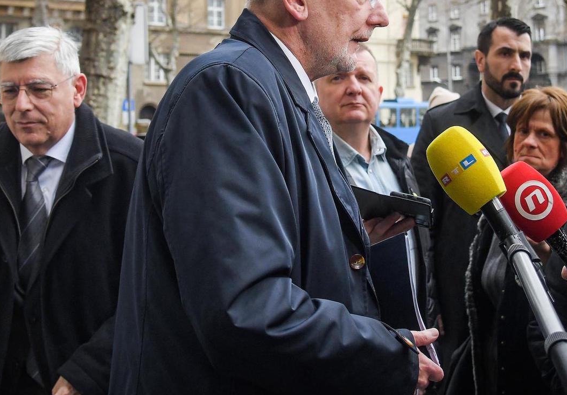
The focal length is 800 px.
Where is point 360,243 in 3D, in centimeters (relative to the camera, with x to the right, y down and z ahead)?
(17, 10, 179)

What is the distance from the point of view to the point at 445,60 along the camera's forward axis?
239 feet

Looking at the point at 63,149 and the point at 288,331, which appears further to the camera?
the point at 63,149

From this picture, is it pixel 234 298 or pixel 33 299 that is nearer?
pixel 234 298

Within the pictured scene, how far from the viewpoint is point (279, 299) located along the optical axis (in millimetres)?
1526

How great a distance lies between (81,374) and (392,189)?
164 cm

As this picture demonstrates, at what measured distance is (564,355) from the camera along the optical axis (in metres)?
1.34

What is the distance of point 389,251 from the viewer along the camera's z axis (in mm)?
2014

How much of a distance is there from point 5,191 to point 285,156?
1244 millimetres

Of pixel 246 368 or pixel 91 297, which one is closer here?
pixel 246 368

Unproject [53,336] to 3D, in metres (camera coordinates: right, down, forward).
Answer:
(-0.72, 0.43, 2.47)

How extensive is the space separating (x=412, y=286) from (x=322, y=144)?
1.48 ft

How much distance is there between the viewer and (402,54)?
33908mm

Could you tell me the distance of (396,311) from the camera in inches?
78.5

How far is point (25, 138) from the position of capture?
2668 millimetres

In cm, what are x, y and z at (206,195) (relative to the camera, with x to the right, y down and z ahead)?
(-15, 0, 155)

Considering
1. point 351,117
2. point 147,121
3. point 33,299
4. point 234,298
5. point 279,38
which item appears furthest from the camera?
point 147,121

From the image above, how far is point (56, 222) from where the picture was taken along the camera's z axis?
250cm

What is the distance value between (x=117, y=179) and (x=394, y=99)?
31.7 meters

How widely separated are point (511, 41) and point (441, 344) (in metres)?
1.72

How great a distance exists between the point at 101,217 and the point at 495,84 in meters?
2.64

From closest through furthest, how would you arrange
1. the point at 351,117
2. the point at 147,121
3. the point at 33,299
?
the point at 33,299 → the point at 351,117 → the point at 147,121

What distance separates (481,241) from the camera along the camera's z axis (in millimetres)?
3405
